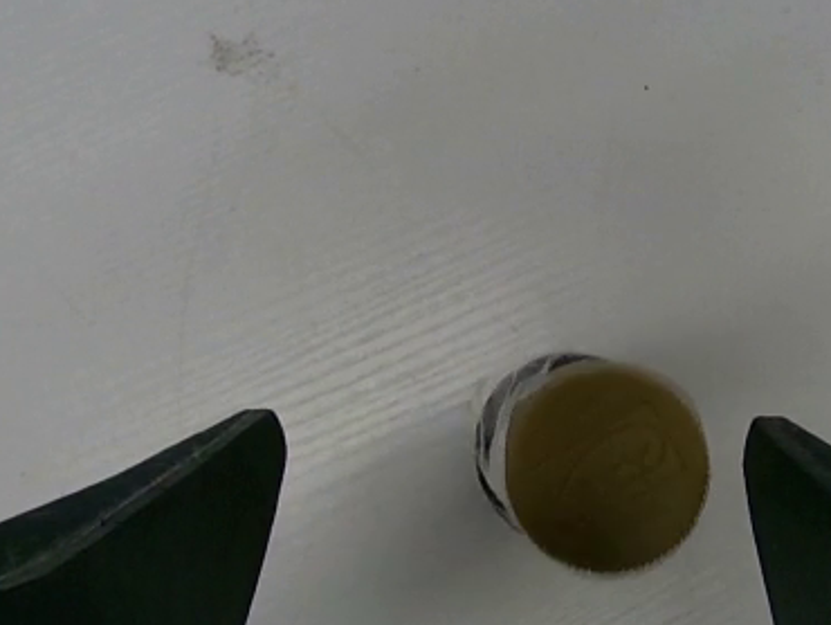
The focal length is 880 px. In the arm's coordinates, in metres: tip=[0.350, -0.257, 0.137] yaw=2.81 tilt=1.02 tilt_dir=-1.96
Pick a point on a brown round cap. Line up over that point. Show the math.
Brown round cap: pixel (607, 455)
Going straight down, the gripper lands at: (513, 433)
Gap right in the picture ≈ 0.010 m
Gap up in the picture ≈ -0.003 m
Picture right, in the arm's axes = (cos(yaw), sin(yaw)) = (cos(2.81), sin(2.81)) = (-0.946, 0.326)
Picture up, in the arm's axes = (-sin(yaw), cos(yaw)) = (-0.326, -0.946)
Move = gap right × picture right + gap up × picture up = 0.010 × (-0.946, 0.326) + (-0.003) × (-0.326, -0.946) = (-0.008, 0.006) m
Target = tip + move = (0.350, -0.257) + (-0.008, 0.006) = (0.342, -0.251) m
Length of the move = √((-0.008)² + 0.006²) = 0.010 m
Already lined up (within 0.02 m)? 0.010 < 0.02, so yes
